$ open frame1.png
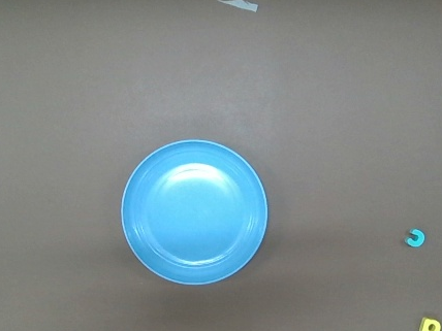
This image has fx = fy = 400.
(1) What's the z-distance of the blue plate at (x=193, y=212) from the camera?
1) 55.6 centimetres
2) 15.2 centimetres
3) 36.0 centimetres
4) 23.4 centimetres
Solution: 1
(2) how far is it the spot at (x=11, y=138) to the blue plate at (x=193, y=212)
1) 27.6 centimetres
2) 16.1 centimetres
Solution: 1
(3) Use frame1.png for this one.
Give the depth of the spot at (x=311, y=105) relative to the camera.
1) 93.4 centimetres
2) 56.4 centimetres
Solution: 2
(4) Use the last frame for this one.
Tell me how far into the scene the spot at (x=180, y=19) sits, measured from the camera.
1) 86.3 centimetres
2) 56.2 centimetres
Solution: 2
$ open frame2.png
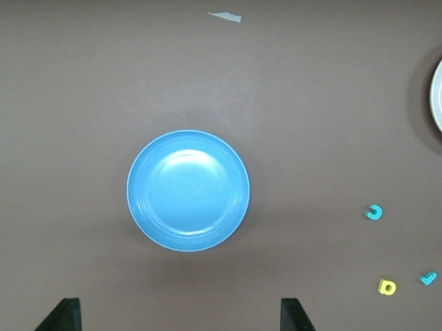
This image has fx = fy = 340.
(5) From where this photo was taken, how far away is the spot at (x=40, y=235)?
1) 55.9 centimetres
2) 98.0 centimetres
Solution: 1
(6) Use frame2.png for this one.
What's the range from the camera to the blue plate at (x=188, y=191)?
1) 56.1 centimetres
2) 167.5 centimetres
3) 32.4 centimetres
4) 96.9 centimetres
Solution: 1
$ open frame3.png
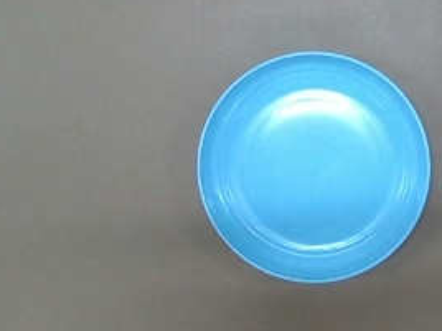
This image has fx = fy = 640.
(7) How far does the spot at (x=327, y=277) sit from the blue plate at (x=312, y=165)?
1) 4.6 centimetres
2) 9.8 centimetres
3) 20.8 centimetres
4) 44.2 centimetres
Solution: 2
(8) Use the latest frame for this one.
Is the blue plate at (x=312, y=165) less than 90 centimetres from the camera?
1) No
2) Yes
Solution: 2
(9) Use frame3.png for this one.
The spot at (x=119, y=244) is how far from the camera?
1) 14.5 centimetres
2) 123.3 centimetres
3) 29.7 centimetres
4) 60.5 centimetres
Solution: 4
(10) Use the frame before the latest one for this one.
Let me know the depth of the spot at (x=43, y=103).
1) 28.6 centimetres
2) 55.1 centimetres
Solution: 2
